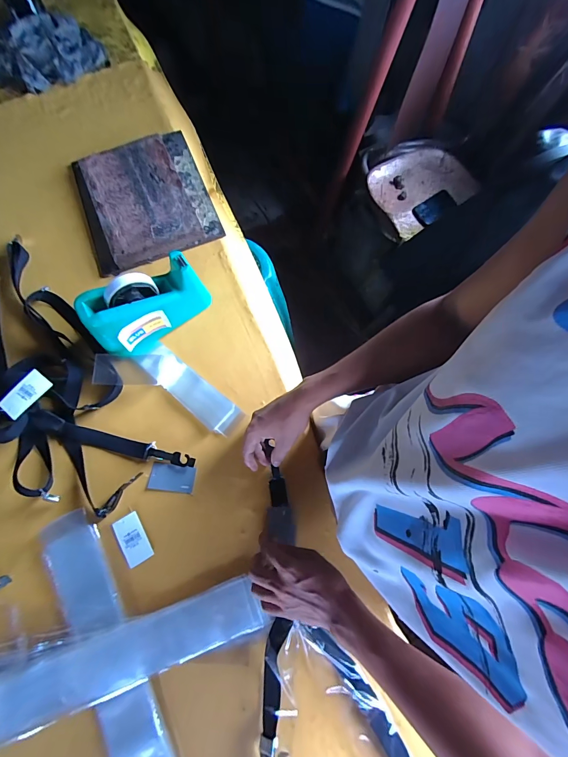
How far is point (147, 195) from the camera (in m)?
0.68
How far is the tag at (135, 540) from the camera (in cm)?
51.9
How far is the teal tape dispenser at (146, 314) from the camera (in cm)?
57.4
